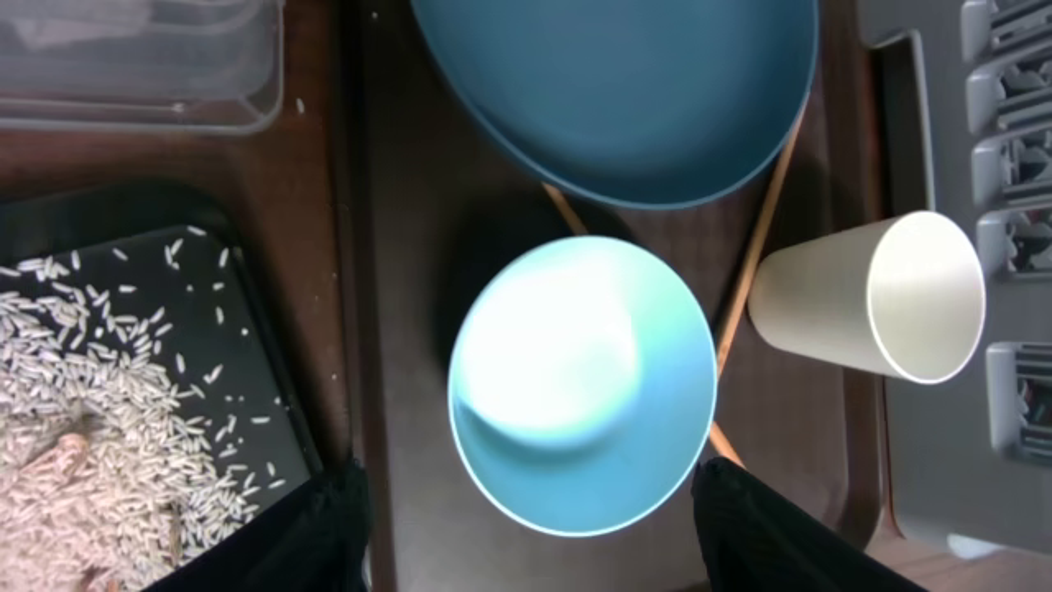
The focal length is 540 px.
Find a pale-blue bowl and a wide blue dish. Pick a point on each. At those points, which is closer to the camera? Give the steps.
Pale-blue bowl: pixel (582, 476), depth ≈ 24.0 cm
Wide blue dish: pixel (636, 96), depth ≈ 27.8 cm
Depths: 24.0 < 27.8
Closer to the camera: pale-blue bowl
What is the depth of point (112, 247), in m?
0.196
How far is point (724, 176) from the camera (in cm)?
24.3
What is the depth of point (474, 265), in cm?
24.6
